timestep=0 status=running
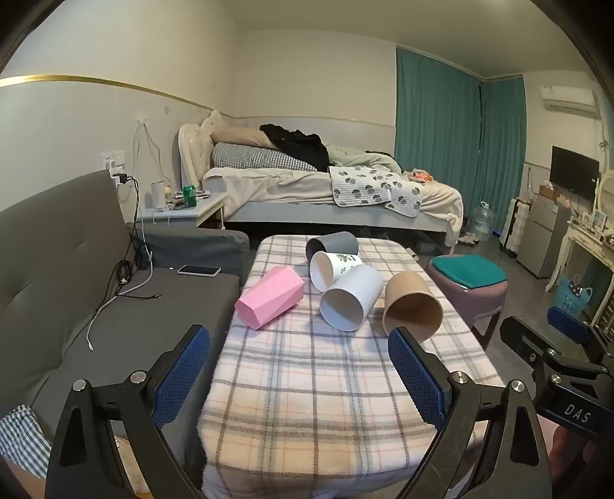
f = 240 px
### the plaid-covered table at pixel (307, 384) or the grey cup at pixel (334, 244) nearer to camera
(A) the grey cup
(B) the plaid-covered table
(B) the plaid-covered table

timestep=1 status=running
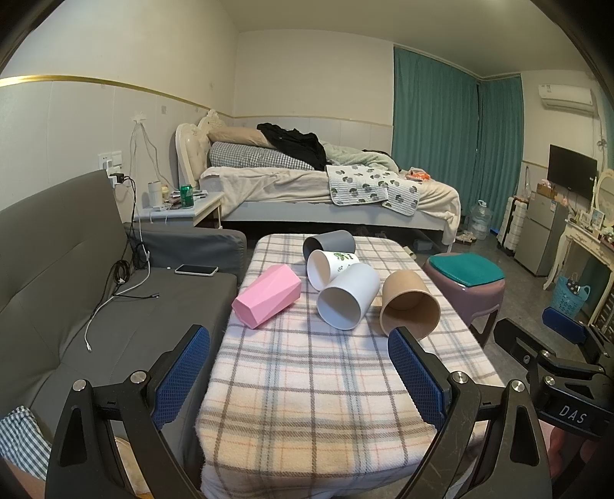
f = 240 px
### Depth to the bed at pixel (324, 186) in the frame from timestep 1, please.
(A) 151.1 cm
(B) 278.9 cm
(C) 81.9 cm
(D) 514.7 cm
(A) 151.1 cm

